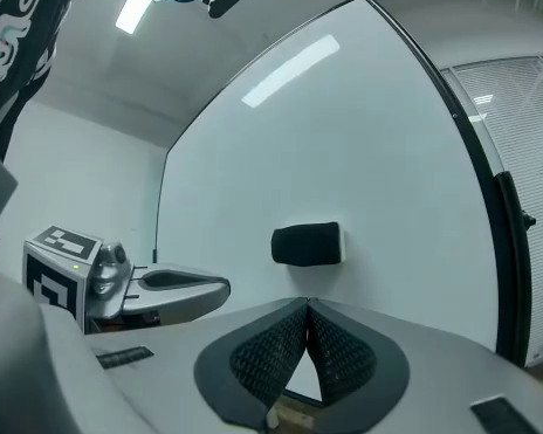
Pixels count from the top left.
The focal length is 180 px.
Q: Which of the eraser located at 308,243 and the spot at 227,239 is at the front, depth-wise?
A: That would be the eraser located at 308,243.
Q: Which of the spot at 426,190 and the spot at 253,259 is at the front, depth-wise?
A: That would be the spot at 426,190.
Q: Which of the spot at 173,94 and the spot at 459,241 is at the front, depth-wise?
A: That would be the spot at 459,241.
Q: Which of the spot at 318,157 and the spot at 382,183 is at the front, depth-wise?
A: That would be the spot at 382,183.
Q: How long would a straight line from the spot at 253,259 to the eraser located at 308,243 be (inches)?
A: Just about 5.9 inches.
